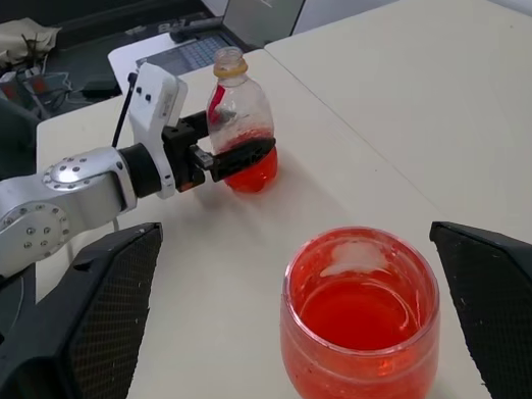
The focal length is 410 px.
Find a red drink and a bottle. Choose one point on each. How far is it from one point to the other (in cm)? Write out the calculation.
Red drink: at (359, 307), depth ~ 21.0 cm
Bottle: at (238, 116), depth ~ 38.4 cm
Gap across the image ~ 15.0 cm
Depth gap = 38.4 - 21.0 = 17.4 cm
Distance = sqrt(gap across the image**2 + depth gap**2) = sqrt(15.0**2 + 17.4**2) = 23.0 cm
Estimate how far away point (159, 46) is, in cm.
106.4
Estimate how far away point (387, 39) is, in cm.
66.0
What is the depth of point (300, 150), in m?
0.49
